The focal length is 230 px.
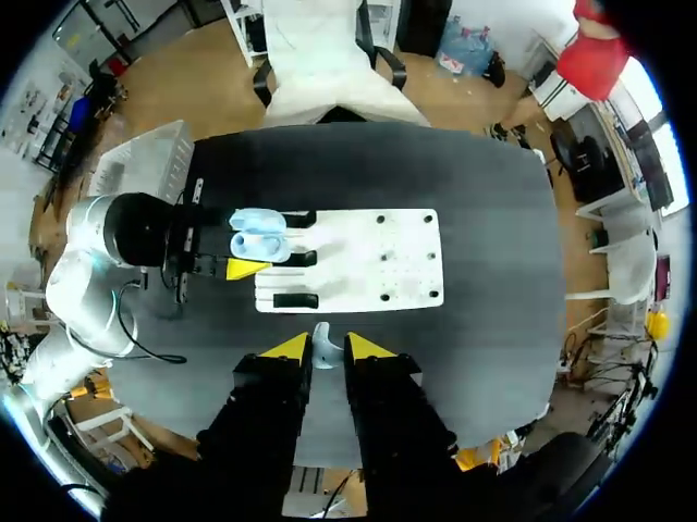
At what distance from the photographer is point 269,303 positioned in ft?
1.122

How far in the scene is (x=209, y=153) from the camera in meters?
0.393

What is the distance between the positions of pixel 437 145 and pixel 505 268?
0.271 meters

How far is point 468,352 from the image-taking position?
0.327 meters

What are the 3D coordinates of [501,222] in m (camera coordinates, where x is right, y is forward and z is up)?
(0.319, 0.359, 0.061)

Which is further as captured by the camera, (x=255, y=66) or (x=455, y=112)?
(x=255, y=66)

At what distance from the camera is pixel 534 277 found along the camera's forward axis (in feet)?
1.122

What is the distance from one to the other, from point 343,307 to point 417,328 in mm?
125

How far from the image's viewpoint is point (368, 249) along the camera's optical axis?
1.148 ft

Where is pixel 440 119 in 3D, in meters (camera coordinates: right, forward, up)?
(0.687, 1.216, 0.890)

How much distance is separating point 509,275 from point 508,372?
0.648 feet

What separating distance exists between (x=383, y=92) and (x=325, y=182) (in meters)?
0.543

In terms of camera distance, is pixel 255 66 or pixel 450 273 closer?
pixel 450 273

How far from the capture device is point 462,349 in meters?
0.329

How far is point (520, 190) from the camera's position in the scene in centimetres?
36.9

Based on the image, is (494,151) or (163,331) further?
(494,151)

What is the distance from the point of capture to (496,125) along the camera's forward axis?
118.2 cm
